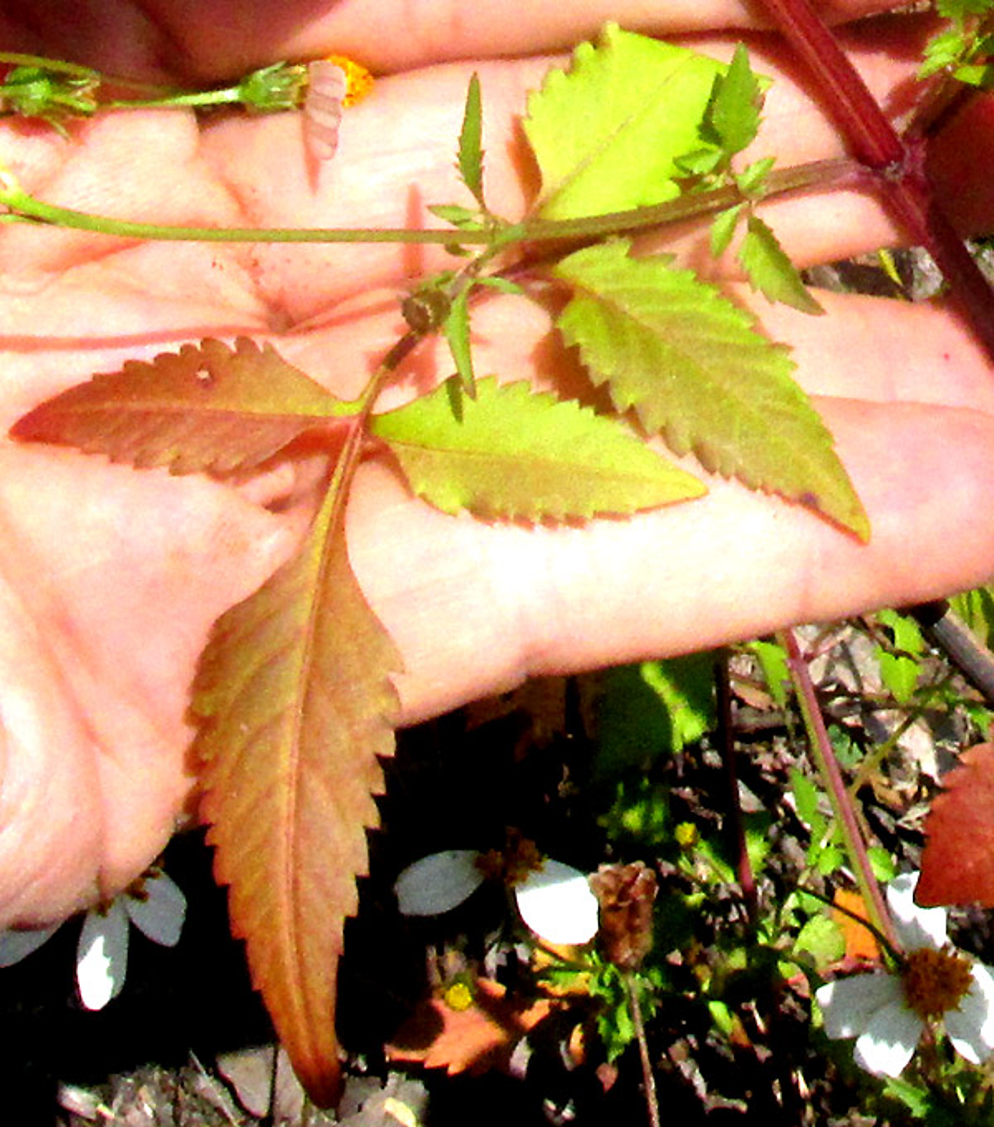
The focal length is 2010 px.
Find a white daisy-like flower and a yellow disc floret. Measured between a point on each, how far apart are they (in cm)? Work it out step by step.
White daisy-like flower: at (530, 884), depth ≈ 28.4 cm
Yellow disc floret: at (935, 981), depth ≈ 27.0 cm
Difference in the image plane ≈ 5.5 cm
Depth difference = 28.4 - 27.0 = 1.4 cm
Total distance = sqrt(difference in the image plane^2 + depth difference^2) = sqrt(5.5^2 + 1.4^2) = 5.7 cm
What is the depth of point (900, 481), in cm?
24.6
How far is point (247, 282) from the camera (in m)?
0.270
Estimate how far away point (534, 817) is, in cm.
31.5
